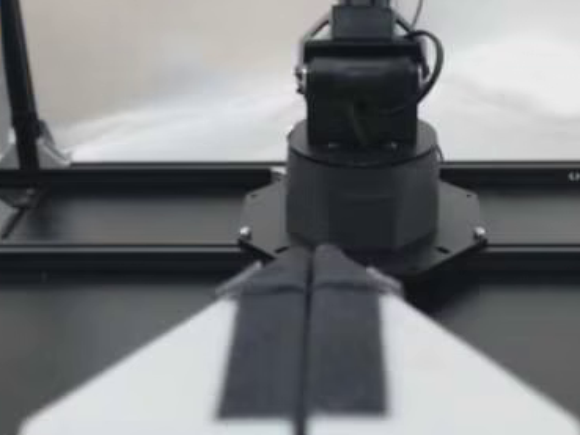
Of the point at (x=101, y=264) and the point at (x=445, y=13), the more distant from the viewpoint is the point at (x=445, y=13).
The estimated depth of the point at (x=577, y=60) from the camera is 115.4 cm.
Measured from the camera, the point at (x=16, y=319) is 81.2 cm away.
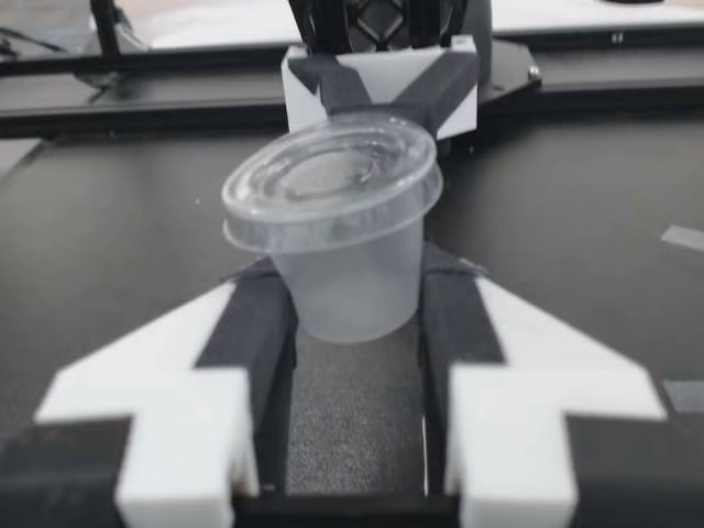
Of the point at (x=636, y=76) and the point at (x=659, y=284), the more distant from the viewpoint is the point at (x=636, y=76).
The estimated depth of the point at (x=552, y=287) from the camera is 37.8 cm.
Measured from the camera, the point at (x=325, y=326) is 10.9 cm away.
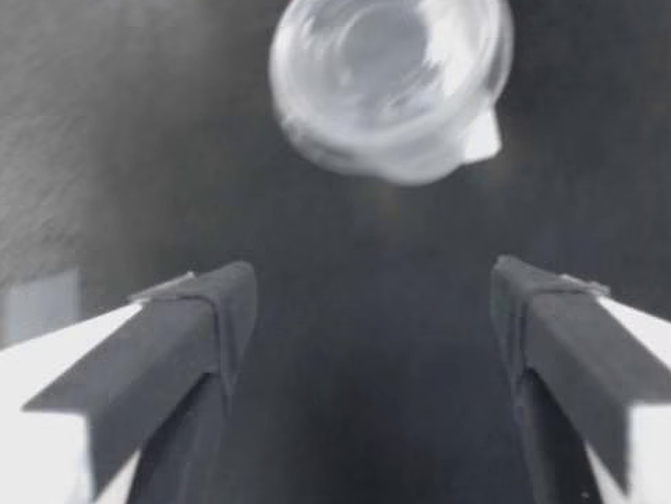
Of the point at (x=504, y=374) and the point at (x=265, y=110), the more distant from the viewpoint is the point at (x=265, y=110).
The estimated depth of the point at (x=543, y=416) from the camera is 10.4 cm.
Measured from the camera, the point at (x=21, y=150) is 22.7 cm away.
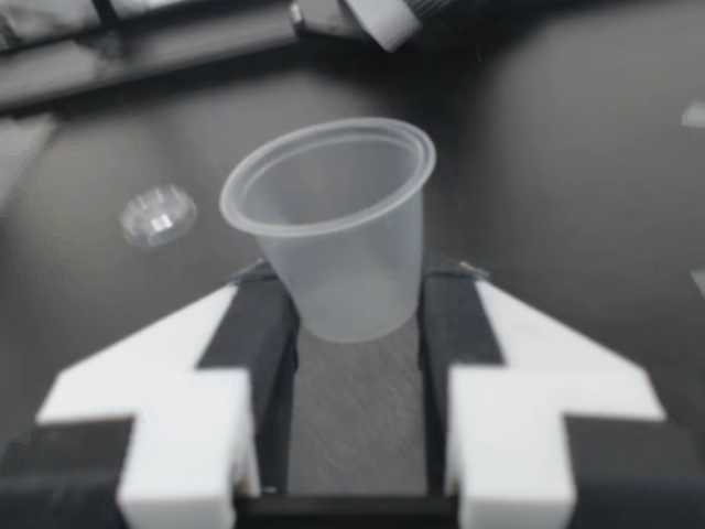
Of the point at (x=294, y=61) and the point at (x=311, y=105), the more distant from the viewpoint is the point at (x=294, y=61).
The estimated depth of the point at (x=191, y=32) from the camera is 74.5 cm.
Measured from the camera, the point at (x=160, y=47) is 72.7 cm away.
